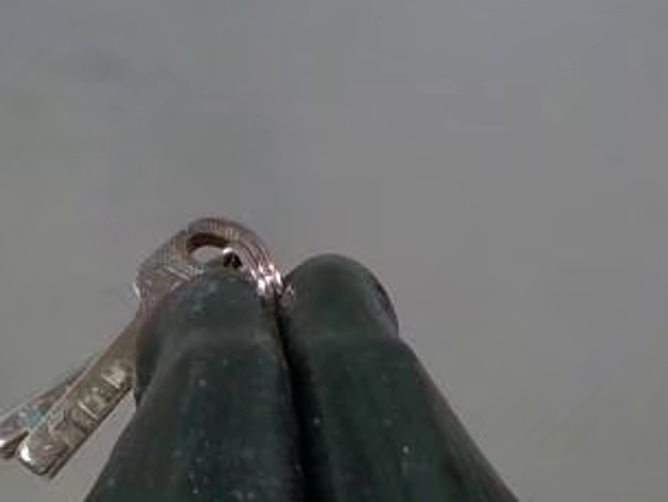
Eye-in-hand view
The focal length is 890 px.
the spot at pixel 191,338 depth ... 7.4 cm.
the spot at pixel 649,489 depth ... 85.3 cm.
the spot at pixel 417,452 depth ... 6.4 cm.
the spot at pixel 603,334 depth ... 79.0 cm.
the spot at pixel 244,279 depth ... 9.5 cm.
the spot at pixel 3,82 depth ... 69.2 cm.
